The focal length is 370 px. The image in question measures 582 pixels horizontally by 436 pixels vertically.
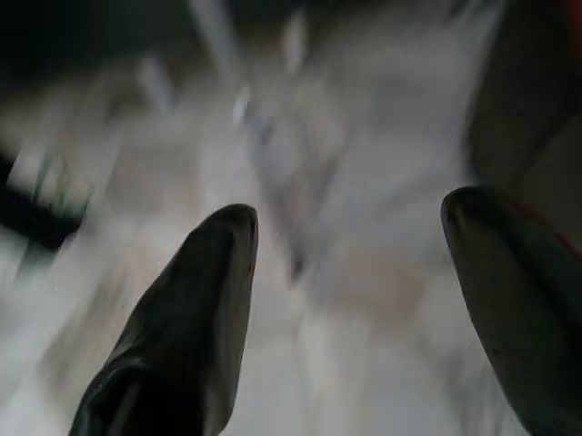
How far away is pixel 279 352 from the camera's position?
725 millimetres

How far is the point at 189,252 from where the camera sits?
70mm

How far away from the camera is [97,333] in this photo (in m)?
0.794

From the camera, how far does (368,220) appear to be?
814 millimetres

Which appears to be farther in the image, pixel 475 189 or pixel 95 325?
pixel 95 325

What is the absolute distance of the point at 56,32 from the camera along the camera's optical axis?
2.610 ft

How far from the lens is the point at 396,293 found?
0.755m

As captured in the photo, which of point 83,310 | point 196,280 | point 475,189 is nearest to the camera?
point 196,280

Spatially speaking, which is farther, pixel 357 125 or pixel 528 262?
pixel 357 125

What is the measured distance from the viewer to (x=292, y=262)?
2.623 feet

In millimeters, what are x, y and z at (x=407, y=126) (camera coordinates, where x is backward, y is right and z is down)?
(-887, 281, -215)

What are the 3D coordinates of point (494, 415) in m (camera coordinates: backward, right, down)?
(-0.623, 0.344, 0.338)

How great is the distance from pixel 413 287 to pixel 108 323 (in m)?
0.654

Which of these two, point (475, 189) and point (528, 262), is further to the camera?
point (475, 189)

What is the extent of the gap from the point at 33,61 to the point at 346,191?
2.539 feet

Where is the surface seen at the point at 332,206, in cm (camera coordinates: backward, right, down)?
(-83.8, 9.3, -2.0)

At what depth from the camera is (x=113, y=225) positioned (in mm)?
900

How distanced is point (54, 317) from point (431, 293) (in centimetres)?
82.4

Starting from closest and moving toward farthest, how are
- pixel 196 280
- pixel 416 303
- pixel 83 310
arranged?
pixel 196 280, pixel 416 303, pixel 83 310

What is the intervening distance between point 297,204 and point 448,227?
0.758 m

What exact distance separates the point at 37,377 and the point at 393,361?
0.738 metres

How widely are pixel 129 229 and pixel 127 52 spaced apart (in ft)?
1.362

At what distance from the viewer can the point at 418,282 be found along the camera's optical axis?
0.759 m
